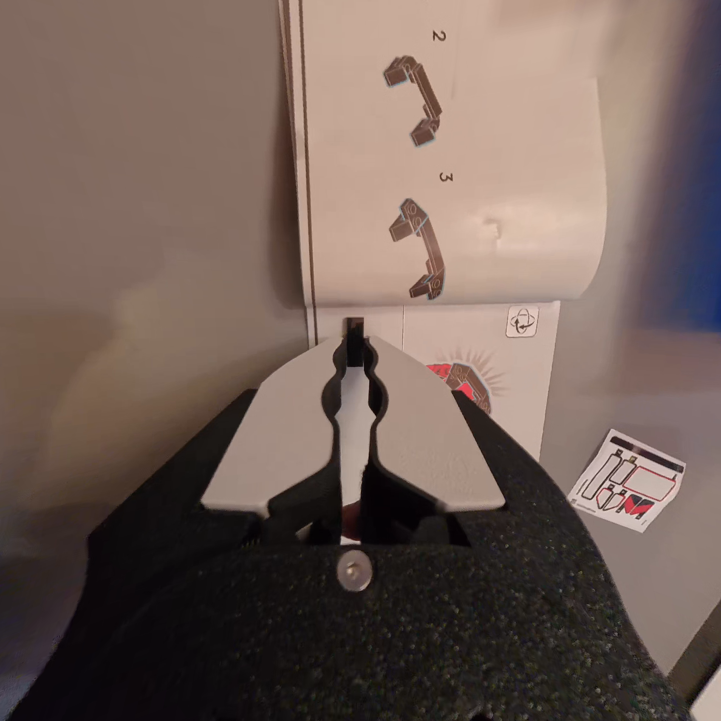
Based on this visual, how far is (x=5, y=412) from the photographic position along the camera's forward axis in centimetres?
13.5

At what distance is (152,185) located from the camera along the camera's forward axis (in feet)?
0.404

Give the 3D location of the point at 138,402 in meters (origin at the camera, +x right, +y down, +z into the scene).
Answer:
(-0.104, 0.019, 0.142)

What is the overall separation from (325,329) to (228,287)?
4.7 centimetres

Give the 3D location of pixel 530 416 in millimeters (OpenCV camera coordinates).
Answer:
(94, 30, 169)

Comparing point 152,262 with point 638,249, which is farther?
point 638,249

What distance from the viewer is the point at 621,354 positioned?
16.7 centimetres

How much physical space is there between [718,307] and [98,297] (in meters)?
0.311

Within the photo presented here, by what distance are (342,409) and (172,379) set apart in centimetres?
8.1

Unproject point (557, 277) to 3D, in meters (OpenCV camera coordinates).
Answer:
(0.086, -0.036, 0.132)

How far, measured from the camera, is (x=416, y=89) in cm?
11.9

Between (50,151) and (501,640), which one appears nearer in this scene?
(501,640)

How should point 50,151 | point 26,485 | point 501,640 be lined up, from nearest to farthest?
point 501,640 → point 50,151 → point 26,485

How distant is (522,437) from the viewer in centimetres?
17.1

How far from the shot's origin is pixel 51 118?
0.114 m

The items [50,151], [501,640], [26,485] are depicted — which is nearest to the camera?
[501,640]

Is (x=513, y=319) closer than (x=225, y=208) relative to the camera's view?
No

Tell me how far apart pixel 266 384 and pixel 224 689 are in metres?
0.069

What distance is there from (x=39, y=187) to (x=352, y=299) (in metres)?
0.130

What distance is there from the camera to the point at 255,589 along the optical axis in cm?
4.8

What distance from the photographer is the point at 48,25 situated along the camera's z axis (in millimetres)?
108

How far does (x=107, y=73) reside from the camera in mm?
113
